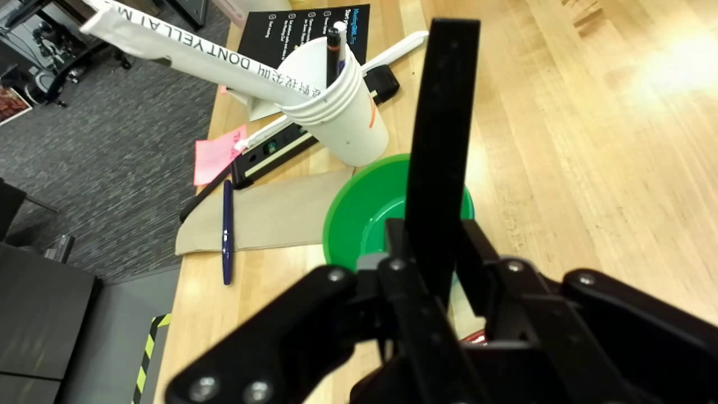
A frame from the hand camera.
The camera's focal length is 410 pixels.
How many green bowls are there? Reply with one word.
One

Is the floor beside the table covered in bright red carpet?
No, the carpet is dark grey.

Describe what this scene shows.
A black gripper reaches over a light wooden table, partly blocking the view of a round green container. Around it are white cups holding pens and a paper-wrapped item, a dark pen, a pink sticky note and other odds and ends. Dark grey carpet and some furniture are visible past the table's edge.

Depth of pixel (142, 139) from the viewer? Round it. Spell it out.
Two hundred ninety-two centimetres.

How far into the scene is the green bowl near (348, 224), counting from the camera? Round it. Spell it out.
Thirty-five centimetres.

